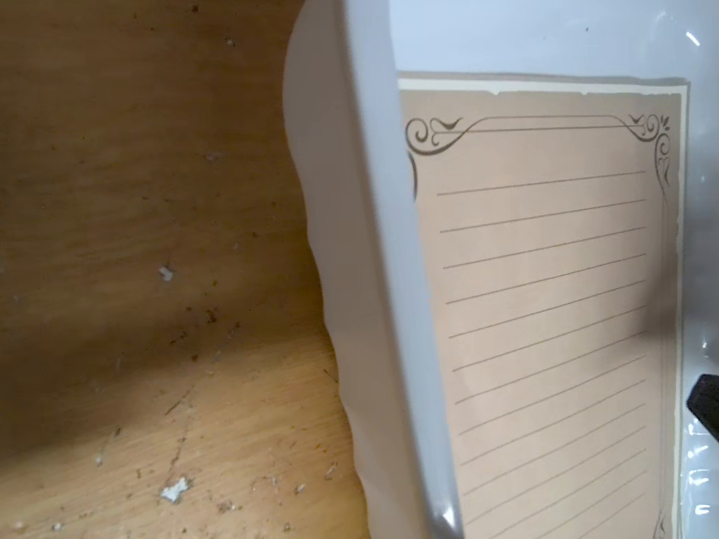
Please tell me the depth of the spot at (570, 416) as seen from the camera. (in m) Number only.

0.205

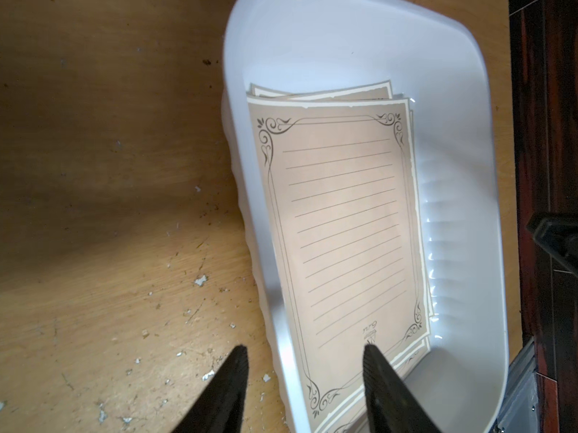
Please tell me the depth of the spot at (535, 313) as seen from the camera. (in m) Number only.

0.456

